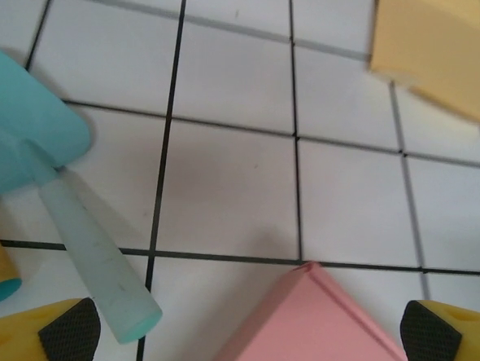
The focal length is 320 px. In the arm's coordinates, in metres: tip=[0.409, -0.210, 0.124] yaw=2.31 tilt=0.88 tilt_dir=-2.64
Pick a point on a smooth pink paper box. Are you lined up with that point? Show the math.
Smooth pink paper box: at (307, 338)
Spot straight below the gripper: (198, 322)
Offset right in the picture ≈ 0.058 m
Offset up in the picture ≈ -0.009 m
Picture right, in the arm's axes = (cos(yaw), sin(yaw)) = (cos(2.31), sin(2.31)) = (-0.674, 0.739)
Picture up, in the arm's axes = (-sin(yaw), cos(yaw)) = (-0.739, -0.674)
Move = offset right * picture right + offset up * picture up = 0.058 * (-0.674, 0.739) + (-0.009) * (-0.739, -0.674) = (-0.032, 0.049) m
Goal = tip + move = (0.409, -0.210) + (-0.032, 0.049) = (0.377, -0.161) m
Distance to move = sqrt((-0.032)^2 + 0.049^2) = 0.059 m
Lined up (within 0.02 m)? 0.059 >= 0.02, so no
